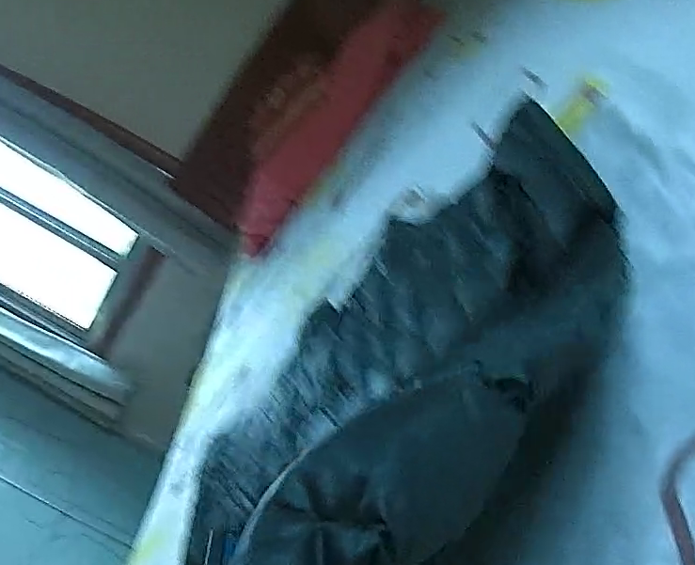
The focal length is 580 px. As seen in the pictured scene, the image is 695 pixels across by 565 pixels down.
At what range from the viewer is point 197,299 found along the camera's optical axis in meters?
2.415

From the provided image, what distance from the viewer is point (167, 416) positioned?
272.9cm

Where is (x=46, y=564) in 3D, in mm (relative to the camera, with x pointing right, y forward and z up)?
(-1282, 2013, -1176)

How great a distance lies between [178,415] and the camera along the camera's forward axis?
2.728 meters

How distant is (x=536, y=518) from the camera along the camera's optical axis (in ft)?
0.926

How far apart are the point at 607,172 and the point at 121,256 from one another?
2.382m

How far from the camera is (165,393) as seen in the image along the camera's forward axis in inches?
105.09

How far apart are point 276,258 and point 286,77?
0.618 metres

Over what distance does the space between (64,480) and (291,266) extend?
1.899 meters

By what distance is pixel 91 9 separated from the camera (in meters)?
1.854

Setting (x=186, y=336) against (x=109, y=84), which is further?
(x=186, y=336)

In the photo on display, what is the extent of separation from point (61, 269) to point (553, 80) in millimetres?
2502

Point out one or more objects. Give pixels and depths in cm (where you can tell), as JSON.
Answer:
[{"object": "pillow", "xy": [339, 111], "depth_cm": 152.9}, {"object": "jacket", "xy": [443, 337]}]

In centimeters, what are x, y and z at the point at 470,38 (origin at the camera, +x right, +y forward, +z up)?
(24.8, 104.4, 48.3)

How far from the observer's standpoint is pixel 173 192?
214.8cm

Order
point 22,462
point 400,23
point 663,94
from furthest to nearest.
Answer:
point 22,462
point 400,23
point 663,94

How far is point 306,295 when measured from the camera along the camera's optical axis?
995 mm

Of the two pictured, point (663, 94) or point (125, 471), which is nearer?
point (663, 94)
